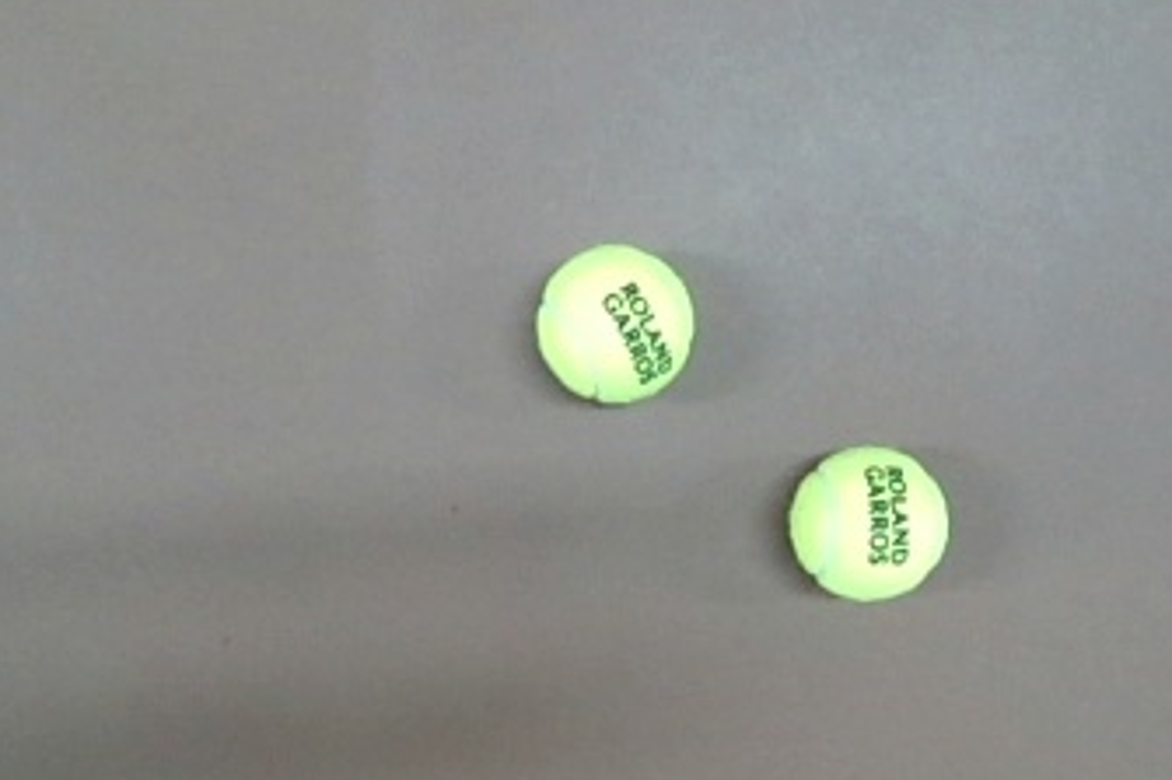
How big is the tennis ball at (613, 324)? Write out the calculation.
True size ≈ 6.7 cm
Opposite edges: (613, 246), (613, 403)
Apparent size = 403 - 246 = 157 px
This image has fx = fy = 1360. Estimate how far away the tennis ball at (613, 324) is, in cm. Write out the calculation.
Depth = focal length × true size / apparent size = 1360 × 6.7 / 157 = 58.0 cm
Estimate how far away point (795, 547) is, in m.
0.609
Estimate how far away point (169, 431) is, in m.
0.642
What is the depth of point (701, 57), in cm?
60.8
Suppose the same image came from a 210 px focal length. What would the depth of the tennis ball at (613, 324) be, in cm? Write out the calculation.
Depth = focal length × true size / apparent size = 210 × 6.7 / 157 = 9.0 cm
